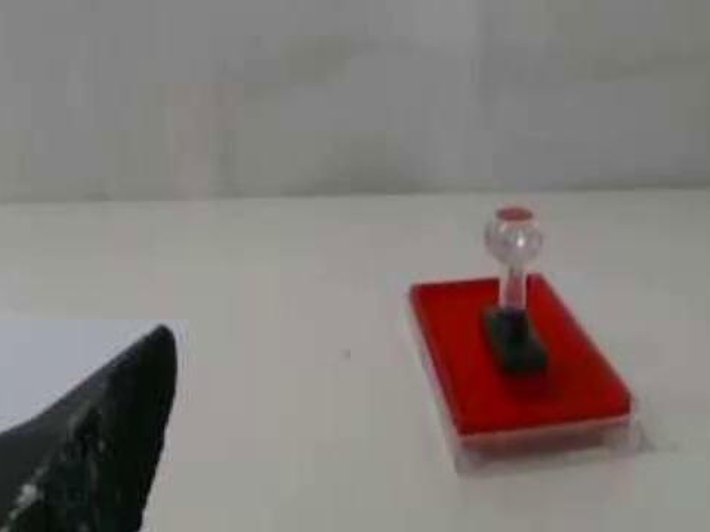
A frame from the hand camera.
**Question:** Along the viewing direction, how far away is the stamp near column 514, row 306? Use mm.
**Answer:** approx. 390 millimeters

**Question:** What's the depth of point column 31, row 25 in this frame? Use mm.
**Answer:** approx. 625 millimeters

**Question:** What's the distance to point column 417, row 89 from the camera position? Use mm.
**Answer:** approx. 627 millimeters

